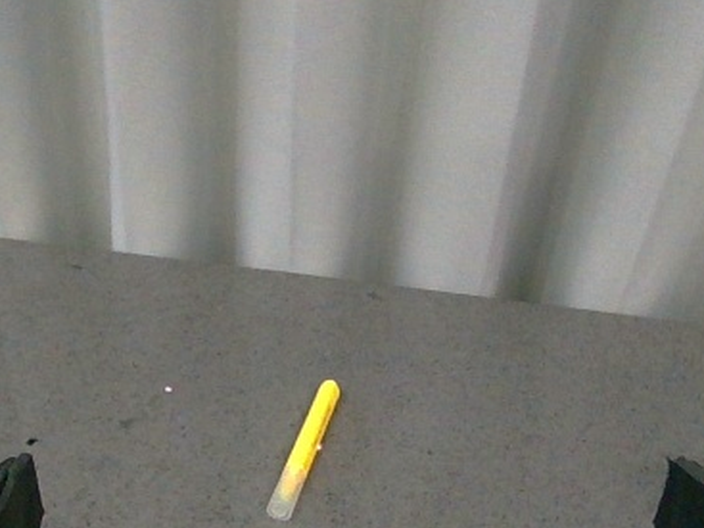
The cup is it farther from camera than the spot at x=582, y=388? I don't see any cup in this image.
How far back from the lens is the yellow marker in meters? About 0.487 m from the camera.
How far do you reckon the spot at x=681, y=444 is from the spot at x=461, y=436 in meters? About 0.157 m, straight-line.
